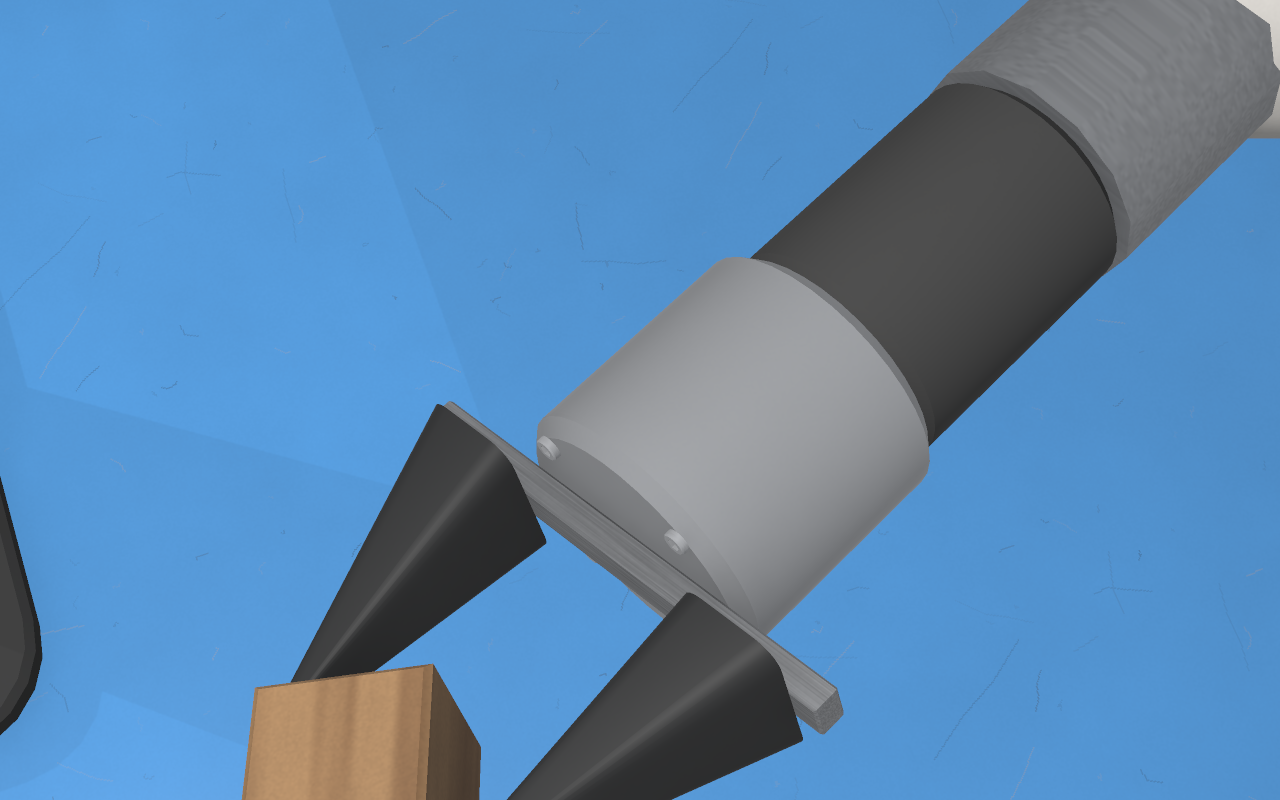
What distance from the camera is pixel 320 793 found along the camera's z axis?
0.340 meters

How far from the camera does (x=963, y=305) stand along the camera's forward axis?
378mm

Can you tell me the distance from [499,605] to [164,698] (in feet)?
0.274

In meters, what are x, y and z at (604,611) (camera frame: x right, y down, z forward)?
(-0.009, 0.052, 0.501)

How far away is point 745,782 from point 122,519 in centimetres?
16.8

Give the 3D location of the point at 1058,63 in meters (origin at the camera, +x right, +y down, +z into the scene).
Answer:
(0.081, -0.065, 0.394)

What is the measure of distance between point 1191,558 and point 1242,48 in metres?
0.151

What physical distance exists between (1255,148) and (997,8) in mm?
80

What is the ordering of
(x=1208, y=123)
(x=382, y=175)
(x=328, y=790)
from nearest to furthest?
(x=328, y=790)
(x=1208, y=123)
(x=382, y=175)

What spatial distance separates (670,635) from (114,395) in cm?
22.9

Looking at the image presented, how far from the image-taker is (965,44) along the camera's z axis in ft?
1.845

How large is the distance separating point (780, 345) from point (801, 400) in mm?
11

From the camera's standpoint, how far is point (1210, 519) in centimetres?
51.0

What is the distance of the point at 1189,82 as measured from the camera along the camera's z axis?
1.306ft

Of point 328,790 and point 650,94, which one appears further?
point 650,94

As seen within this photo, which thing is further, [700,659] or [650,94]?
[650,94]

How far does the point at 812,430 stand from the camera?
36.1 centimetres

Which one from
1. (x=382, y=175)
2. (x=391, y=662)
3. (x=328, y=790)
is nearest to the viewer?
(x=328, y=790)

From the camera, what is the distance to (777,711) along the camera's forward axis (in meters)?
0.349

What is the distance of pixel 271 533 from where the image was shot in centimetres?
50.8

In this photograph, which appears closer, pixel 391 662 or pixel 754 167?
pixel 391 662

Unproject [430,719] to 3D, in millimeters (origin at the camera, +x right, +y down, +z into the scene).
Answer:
(-36, 54, 346)

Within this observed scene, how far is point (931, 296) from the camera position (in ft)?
1.231
